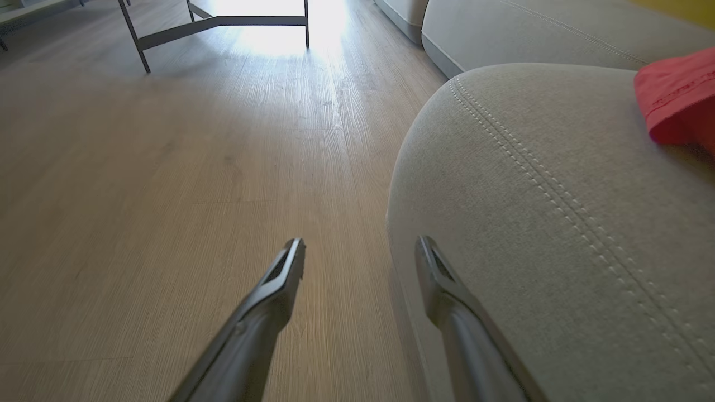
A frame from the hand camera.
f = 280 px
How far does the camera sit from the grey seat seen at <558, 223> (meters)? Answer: Around 0.134 meters.
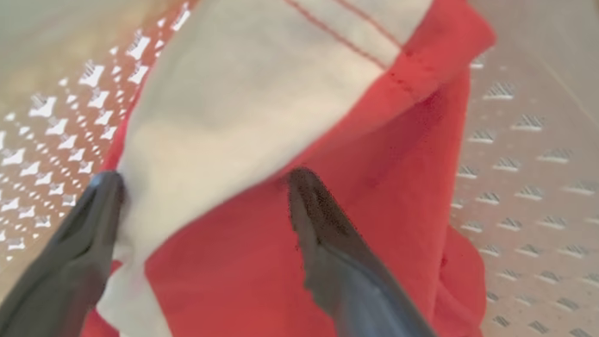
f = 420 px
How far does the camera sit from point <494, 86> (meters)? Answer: Around 0.122 meters.
